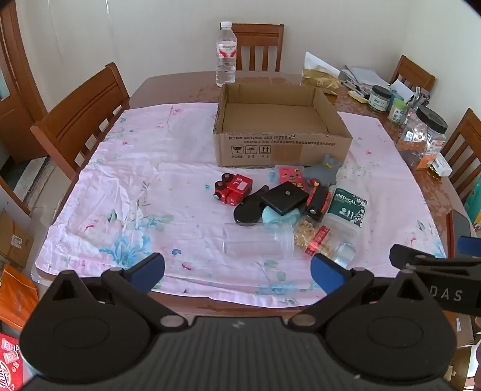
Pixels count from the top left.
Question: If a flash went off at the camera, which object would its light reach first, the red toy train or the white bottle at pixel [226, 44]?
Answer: The red toy train.

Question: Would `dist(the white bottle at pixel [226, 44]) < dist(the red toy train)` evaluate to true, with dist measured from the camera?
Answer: No.

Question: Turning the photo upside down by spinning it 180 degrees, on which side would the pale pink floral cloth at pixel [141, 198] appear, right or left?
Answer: Right.

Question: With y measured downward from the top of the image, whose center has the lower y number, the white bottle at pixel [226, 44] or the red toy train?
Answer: The white bottle.

